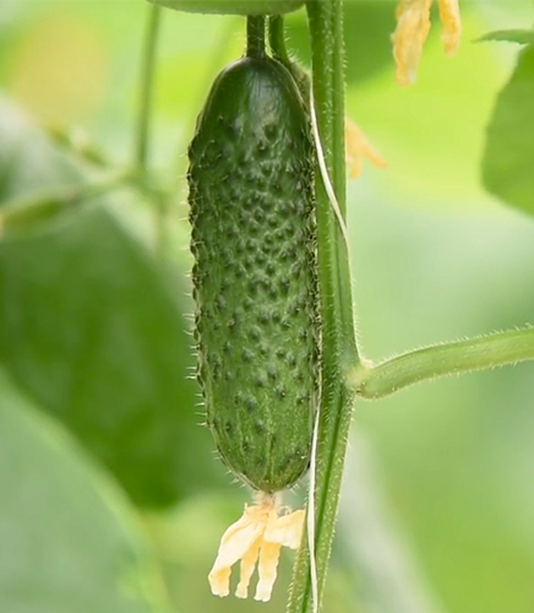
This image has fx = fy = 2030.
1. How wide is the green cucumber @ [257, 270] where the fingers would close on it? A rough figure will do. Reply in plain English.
0.03 m wide.
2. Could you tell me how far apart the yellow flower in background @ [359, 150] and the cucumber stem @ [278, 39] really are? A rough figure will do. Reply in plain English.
Around 0.05 m.
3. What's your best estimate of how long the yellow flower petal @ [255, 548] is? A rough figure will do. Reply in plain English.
Somewhere around 0.03 m.
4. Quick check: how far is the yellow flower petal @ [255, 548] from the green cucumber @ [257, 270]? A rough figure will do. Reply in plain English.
Estimated: 0.07 m.
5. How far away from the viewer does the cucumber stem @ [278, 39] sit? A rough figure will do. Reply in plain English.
Close to 0.50 m.
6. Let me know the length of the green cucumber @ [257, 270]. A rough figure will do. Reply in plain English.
Roughly 0.10 m at its longest.
